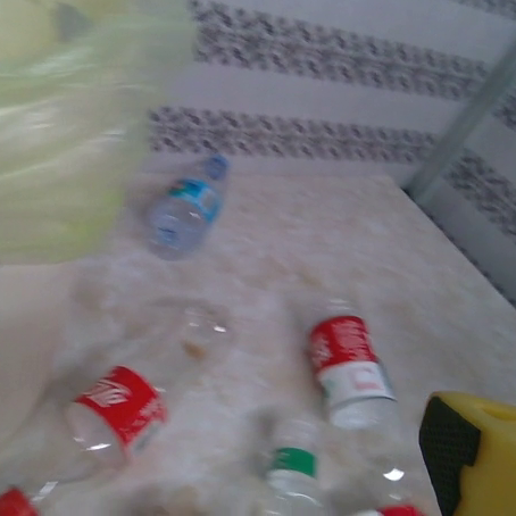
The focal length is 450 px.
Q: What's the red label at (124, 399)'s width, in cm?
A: 5.7 cm
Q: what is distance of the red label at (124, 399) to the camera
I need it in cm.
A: 32.7 cm
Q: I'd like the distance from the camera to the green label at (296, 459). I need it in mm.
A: 350 mm
